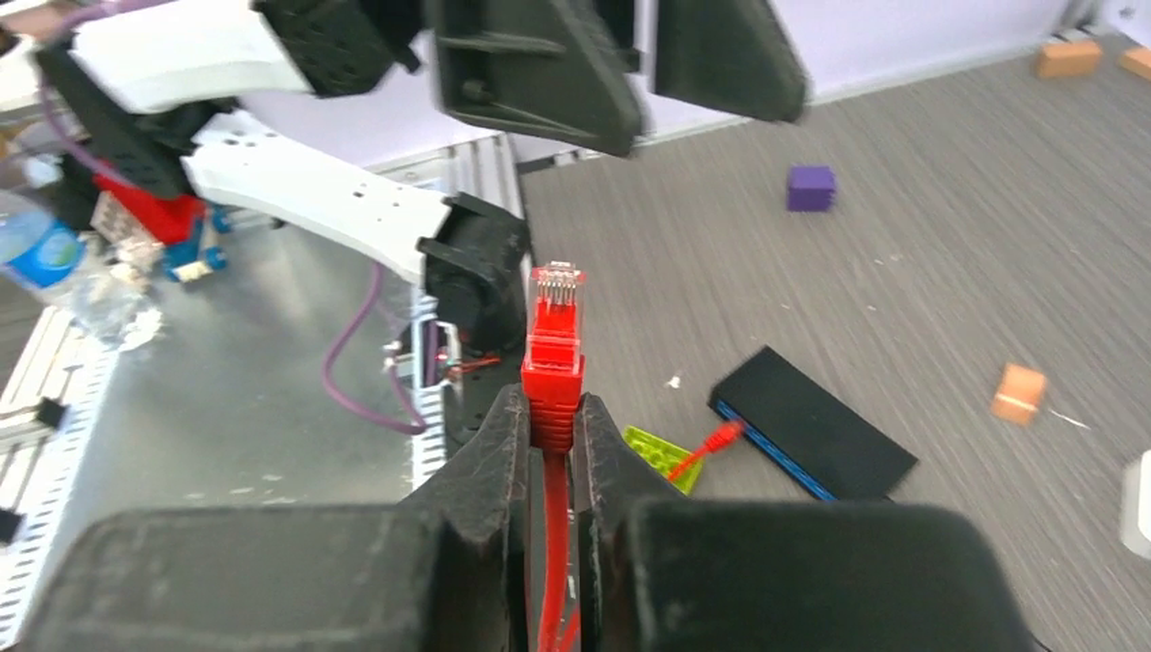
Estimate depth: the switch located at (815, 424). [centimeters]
The camera is 43.7 centimeters from the switch located at (815, 424).
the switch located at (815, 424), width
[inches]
I'd say 2.7 inches.
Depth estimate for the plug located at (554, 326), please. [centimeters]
12.6 centimeters, roughly.
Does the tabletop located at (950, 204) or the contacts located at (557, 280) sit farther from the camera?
The tabletop, by depth.
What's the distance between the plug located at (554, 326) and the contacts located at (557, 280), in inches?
Approximately 0.4 inches.
